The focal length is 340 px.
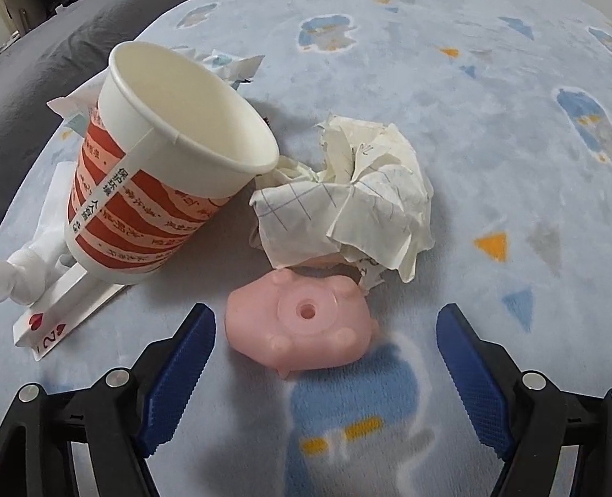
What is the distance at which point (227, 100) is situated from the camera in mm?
128

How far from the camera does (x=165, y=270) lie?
0.15 metres

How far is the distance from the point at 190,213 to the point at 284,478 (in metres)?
0.10

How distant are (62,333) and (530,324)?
218mm

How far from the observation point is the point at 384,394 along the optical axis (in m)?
0.11

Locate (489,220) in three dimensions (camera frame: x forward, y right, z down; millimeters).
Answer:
(136, 82, -12)

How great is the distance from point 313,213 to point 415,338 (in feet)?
0.20

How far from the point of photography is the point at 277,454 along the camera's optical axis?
0.342 feet

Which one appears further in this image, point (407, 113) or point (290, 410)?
point (407, 113)

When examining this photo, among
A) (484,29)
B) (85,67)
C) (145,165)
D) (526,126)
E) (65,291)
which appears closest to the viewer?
(145,165)

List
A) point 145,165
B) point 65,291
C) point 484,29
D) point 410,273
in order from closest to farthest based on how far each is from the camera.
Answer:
point 145,165
point 410,273
point 65,291
point 484,29

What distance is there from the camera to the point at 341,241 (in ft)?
0.30

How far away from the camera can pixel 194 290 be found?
5.65 inches

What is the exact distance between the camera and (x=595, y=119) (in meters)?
0.16

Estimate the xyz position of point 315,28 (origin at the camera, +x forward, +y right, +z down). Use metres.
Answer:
(0.259, 0.006, -0.197)

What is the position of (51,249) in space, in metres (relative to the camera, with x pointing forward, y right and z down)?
(0.148, -0.141, 0.003)

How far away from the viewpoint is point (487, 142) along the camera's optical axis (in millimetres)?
159

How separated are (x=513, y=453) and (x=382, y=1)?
382 millimetres

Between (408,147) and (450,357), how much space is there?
3.19 inches

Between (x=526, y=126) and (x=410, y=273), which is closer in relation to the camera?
(x=410, y=273)

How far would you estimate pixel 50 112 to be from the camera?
0.45 metres

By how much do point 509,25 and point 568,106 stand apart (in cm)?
14.1
